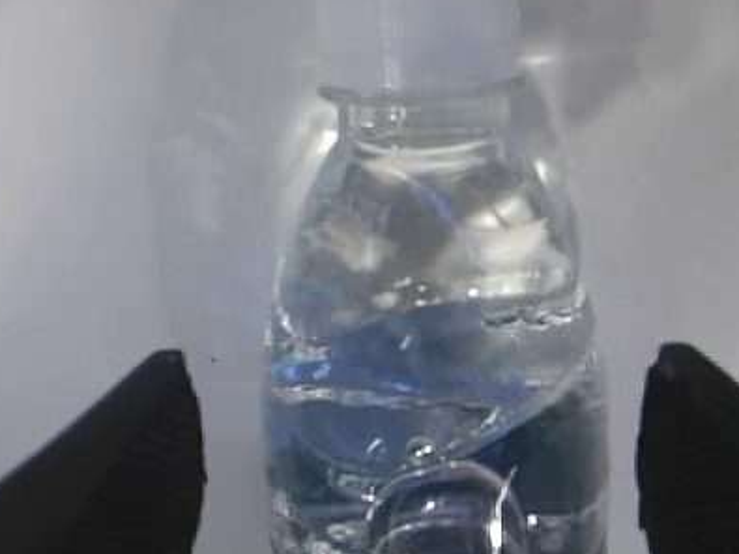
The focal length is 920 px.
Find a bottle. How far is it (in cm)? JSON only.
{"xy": [434, 403], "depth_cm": 13.7}
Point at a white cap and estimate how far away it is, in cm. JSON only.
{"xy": [418, 29], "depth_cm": 17.3}
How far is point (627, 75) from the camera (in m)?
0.179
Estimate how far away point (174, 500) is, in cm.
10.6
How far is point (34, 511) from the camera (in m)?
0.080
